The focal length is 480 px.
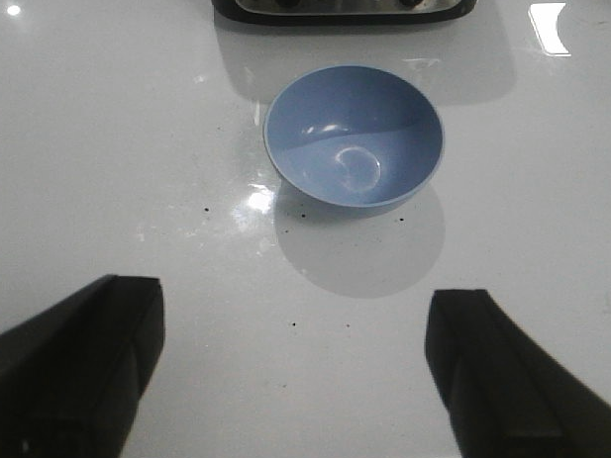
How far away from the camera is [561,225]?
387mm

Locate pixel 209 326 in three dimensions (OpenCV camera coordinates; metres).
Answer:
(-0.068, 0.069, 0.346)

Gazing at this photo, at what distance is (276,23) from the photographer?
46.7cm

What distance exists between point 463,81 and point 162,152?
28.7 cm

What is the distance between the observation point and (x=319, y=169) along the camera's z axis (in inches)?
15.86

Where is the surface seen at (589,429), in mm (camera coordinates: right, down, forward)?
(40, 28, 71)

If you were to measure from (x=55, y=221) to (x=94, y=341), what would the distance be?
0.34 metres

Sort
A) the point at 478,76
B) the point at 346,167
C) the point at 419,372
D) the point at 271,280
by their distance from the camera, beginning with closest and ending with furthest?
1. the point at 419,372
2. the point at 271,280
3. the point at 346,167
4. the point at 478,76

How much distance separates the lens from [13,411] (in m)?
0.07

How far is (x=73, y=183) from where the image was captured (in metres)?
0.40

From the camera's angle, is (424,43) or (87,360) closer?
(87,360)

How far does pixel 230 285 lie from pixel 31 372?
28.6 centimetres

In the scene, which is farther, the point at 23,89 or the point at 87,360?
the point at 23,89

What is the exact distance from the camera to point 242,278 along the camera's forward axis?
363 mm

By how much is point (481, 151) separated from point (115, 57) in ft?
1.16

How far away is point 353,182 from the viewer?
1.306 feet

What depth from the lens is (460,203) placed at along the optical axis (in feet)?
1.30

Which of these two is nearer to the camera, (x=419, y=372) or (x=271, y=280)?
(x=419, y=372)

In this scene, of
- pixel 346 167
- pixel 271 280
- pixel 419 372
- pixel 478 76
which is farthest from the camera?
pixel 478 76

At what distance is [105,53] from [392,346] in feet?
1.25

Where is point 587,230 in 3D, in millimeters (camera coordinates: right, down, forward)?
(221, 1, 385)

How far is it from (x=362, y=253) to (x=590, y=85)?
285 mm

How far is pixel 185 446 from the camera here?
31.2 cm
